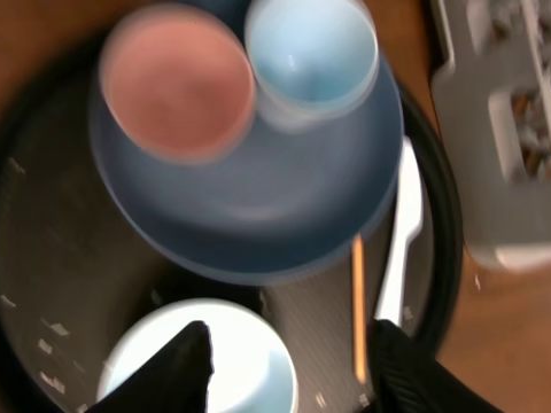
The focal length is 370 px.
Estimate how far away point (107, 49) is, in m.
0.261
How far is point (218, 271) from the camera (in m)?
0.233
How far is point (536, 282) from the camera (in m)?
0.339
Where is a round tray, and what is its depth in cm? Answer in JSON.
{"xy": [60, 275], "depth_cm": 25.9}
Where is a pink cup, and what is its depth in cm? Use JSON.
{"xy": [177, 84], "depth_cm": 19.9}
